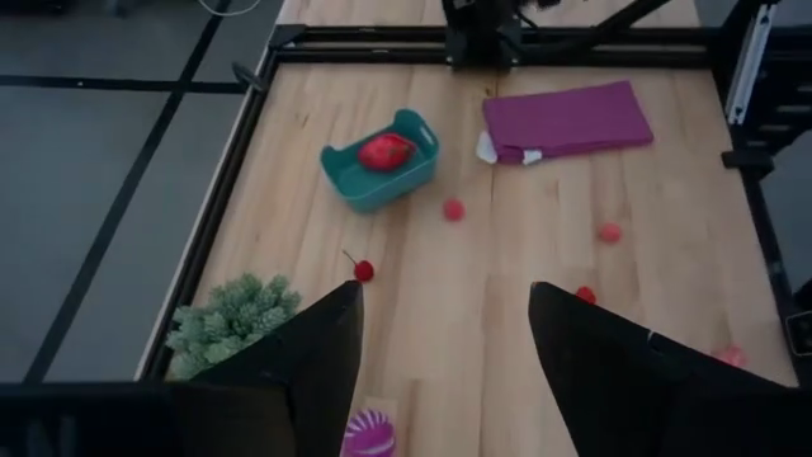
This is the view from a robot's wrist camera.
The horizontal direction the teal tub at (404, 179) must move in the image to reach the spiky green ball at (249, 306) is left.
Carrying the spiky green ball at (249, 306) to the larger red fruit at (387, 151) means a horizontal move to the right in the frame.
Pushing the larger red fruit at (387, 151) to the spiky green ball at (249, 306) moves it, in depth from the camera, closer
